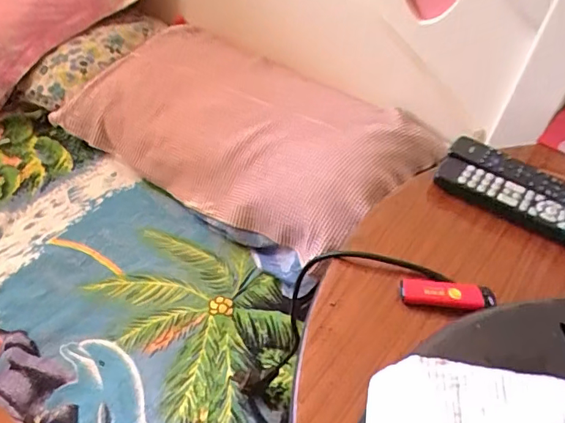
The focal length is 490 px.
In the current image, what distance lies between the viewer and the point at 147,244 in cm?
82.1

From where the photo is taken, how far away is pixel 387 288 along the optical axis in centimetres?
46.2

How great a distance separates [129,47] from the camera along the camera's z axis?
998mm

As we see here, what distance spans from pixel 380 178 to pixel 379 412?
1.752 feet

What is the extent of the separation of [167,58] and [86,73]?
0.163 metres

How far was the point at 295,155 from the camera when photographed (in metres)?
0.787

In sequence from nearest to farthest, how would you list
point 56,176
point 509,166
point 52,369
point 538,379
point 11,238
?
point 538,379
point 509,166
point 52,369
point 11,238
point 56,176

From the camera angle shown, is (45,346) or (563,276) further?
(45,346)

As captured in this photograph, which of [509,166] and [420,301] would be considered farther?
[509,166]

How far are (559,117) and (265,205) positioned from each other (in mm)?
434

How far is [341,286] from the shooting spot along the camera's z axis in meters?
0.459

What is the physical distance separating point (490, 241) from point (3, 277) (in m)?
0.703

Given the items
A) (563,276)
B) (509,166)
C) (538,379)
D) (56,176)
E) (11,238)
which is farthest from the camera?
(56,176)

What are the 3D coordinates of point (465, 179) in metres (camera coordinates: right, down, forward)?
(0.203, -0.036, 0.560)

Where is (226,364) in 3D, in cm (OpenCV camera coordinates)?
(-7.9, 21.6, 68.0)

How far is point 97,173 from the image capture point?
91.6 cm

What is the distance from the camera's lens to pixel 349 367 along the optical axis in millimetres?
401

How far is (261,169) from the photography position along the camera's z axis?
0.789m

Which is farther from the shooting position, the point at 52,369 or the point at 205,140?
the point at 205,140

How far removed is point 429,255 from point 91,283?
1.755ft

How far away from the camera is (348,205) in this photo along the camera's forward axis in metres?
0.741

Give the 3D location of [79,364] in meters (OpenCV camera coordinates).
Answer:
(-0.287, 0.217, 0.668)

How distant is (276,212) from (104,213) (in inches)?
13.05
